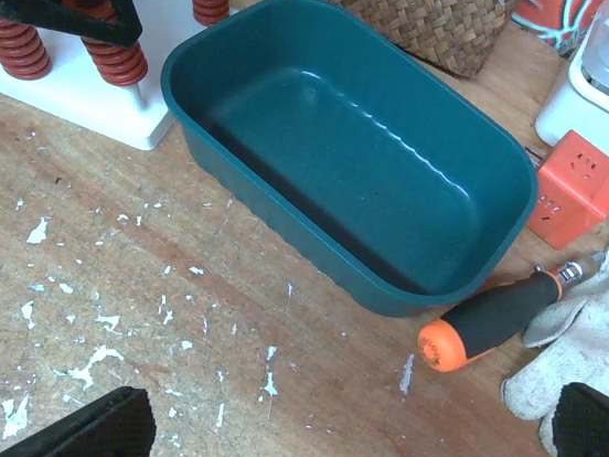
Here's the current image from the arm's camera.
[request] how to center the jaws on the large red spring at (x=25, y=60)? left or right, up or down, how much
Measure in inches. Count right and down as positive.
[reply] -8.8, -2.5
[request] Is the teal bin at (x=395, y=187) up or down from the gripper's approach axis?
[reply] down
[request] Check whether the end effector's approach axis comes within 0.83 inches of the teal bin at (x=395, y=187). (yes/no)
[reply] no
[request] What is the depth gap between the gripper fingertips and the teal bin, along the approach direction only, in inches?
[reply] 10.3
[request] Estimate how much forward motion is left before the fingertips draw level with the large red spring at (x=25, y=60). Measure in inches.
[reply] 9.4
